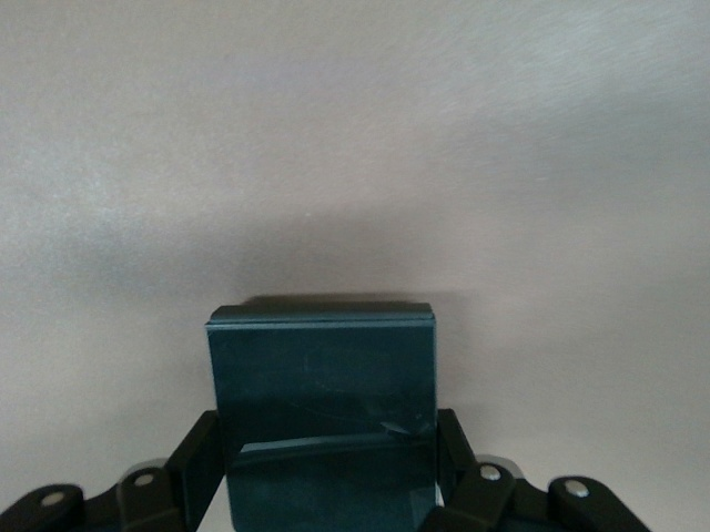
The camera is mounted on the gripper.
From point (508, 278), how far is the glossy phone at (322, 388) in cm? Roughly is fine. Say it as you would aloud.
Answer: Seven centimetres
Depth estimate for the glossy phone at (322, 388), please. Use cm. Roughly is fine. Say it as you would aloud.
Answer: Thirteen centimetres
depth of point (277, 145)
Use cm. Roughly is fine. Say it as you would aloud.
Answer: Fourteen centimetres
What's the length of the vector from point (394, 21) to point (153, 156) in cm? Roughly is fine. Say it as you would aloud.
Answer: Nine centimetres
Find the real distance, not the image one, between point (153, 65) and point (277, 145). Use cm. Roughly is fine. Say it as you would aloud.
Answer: Five centimetres
